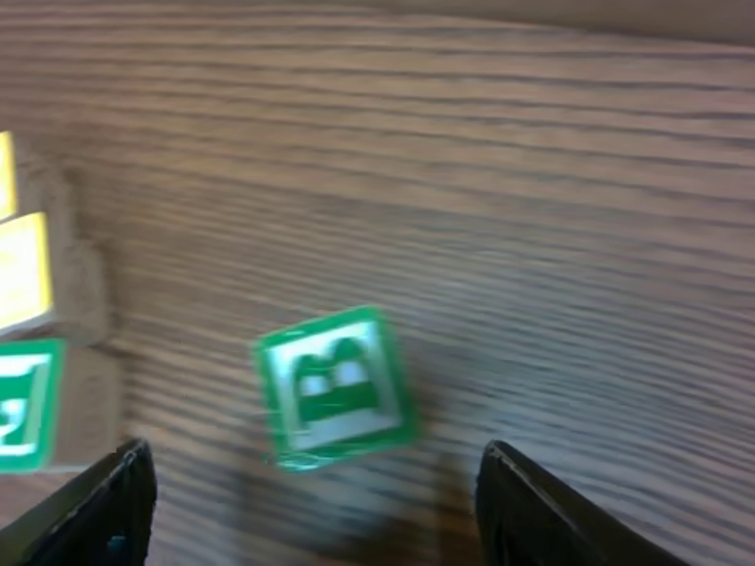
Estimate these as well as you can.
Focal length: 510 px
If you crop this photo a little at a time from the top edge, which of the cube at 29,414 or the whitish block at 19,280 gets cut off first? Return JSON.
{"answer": "the whitish block"}

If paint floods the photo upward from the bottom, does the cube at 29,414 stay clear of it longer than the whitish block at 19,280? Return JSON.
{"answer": "no"}

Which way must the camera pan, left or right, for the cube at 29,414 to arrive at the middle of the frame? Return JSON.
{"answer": "left"}

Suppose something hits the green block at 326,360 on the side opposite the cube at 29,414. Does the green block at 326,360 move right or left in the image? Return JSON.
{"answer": "left"}

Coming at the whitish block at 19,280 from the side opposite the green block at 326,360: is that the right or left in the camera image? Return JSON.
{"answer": "left"}

